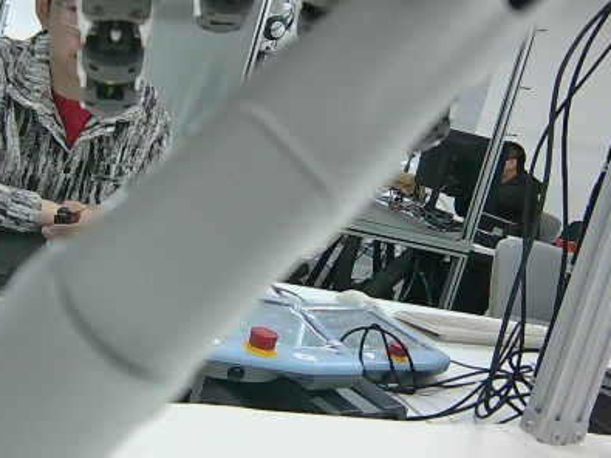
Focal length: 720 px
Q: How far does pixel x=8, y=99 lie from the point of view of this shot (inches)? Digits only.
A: 45
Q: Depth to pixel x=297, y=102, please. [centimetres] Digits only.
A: 7
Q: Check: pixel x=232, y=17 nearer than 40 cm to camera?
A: yes
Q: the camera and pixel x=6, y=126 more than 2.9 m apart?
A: no
